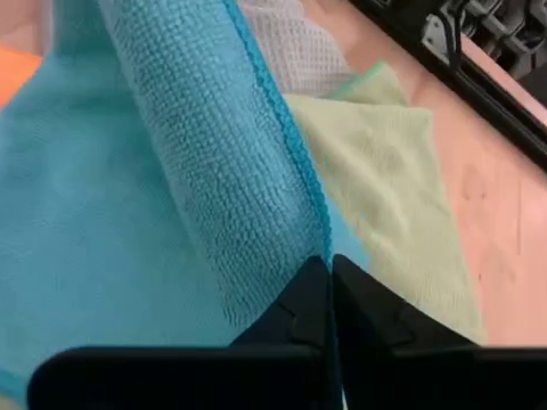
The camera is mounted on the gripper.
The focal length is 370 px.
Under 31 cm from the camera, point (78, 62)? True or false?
True
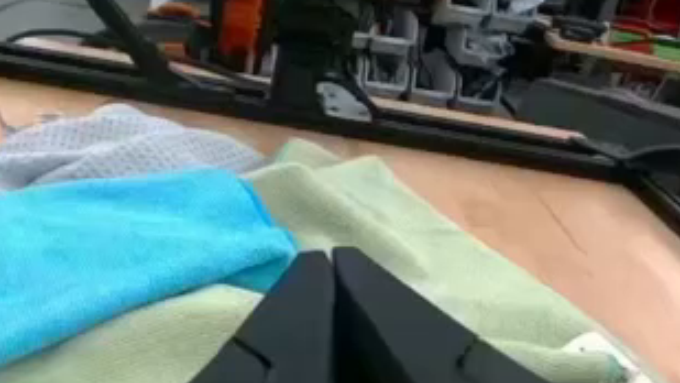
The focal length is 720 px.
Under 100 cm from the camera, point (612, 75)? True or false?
False
